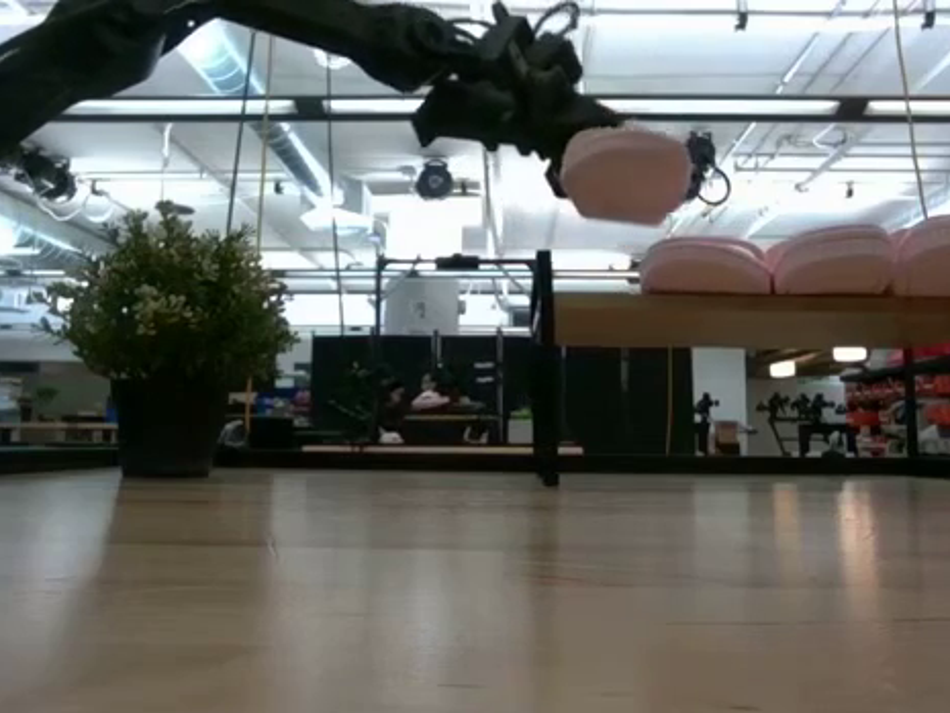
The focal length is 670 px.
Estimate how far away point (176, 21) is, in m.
0.547
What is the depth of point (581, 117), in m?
0.570
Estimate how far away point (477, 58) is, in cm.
53.6
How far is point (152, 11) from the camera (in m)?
0.475
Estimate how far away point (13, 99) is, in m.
0.443
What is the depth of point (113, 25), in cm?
46.5
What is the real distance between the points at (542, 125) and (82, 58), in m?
0.346
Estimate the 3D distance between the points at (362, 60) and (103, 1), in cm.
22.2
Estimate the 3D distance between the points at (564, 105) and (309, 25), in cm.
22.9
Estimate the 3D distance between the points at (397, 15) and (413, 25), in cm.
1.6
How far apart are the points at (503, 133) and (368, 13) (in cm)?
15.8
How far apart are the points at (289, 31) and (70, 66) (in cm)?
18.5
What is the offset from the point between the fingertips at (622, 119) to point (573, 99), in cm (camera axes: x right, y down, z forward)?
-4.0, -2.3, 1.4
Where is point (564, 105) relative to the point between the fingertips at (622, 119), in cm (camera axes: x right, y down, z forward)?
-4.7, -1.9, 1.7
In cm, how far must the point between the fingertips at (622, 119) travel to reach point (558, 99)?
6.2
